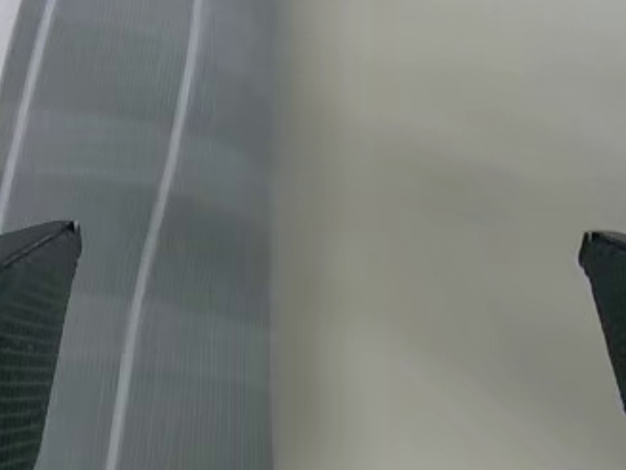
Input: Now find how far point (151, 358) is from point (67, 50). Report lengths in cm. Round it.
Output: It comes to 10 cm.
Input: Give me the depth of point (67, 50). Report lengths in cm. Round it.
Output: 23 cm, roughly.
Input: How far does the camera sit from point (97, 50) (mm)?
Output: It's about 233 mm away.
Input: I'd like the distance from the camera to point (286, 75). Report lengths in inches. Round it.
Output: It's about 9 in away.
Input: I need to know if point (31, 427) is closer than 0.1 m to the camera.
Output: Yes
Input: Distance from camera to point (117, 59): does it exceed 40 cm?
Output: No
